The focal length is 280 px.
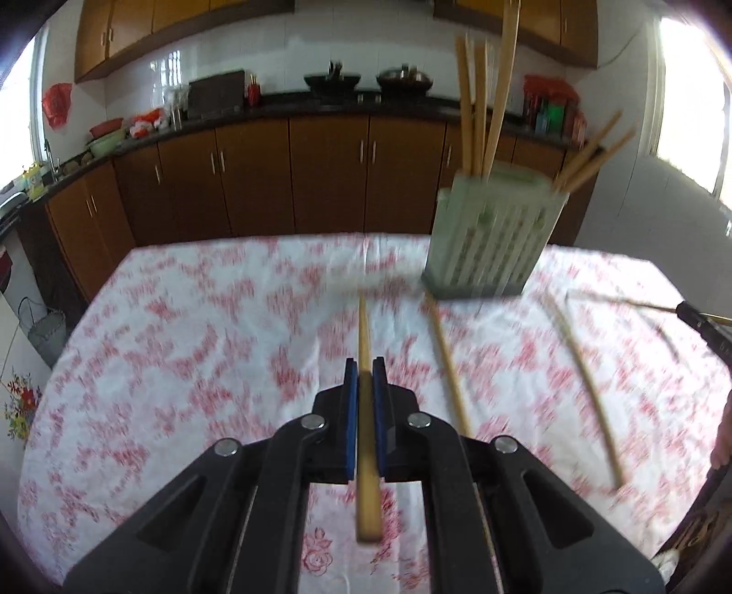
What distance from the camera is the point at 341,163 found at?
1249 millimetres

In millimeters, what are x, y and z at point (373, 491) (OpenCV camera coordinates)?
(2, 50, 60)

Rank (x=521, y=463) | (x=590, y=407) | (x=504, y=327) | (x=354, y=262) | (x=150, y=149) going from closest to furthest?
(x=521, y=463) < (x=590, y=407) < (x=504, y=327) < (x=354, y=262) < (x=150, y=149)

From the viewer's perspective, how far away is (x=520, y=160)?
4.077ft

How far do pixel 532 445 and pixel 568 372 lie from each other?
0.334 ft

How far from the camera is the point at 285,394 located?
20.8 cm

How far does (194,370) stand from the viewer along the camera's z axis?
0.702 feet

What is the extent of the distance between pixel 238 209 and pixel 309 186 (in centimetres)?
40.9

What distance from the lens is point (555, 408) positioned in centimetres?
19.8

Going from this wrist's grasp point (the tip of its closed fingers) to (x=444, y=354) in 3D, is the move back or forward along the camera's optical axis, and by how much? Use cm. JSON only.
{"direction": "forward", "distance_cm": 11.3}

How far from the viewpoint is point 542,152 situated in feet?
3.920

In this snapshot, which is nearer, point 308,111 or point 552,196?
point 552,196

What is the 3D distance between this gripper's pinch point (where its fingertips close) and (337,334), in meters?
0.131

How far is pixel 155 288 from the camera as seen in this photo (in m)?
0.293

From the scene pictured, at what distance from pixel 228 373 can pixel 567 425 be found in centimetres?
30.5

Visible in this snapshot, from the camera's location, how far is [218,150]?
3.670ft

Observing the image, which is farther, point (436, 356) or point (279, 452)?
point (436, 356)

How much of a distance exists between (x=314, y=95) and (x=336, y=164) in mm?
523

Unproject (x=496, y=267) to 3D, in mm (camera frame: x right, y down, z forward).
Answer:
(141, -33, 278)

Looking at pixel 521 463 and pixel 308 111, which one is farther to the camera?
pixel 308 111

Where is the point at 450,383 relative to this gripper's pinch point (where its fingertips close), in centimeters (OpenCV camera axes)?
(7.3, 3.7, 9.0)

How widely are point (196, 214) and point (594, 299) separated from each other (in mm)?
1711

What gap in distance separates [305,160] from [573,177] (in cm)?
125.5

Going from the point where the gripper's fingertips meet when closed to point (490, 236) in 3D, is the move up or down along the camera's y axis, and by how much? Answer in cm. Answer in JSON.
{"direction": "up", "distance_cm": 9.5}

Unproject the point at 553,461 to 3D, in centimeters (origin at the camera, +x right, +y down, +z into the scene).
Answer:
(15.4, 13.3, 16.1)

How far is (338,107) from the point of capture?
41.89 inches

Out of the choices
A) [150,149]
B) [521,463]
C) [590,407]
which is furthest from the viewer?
[150,149]
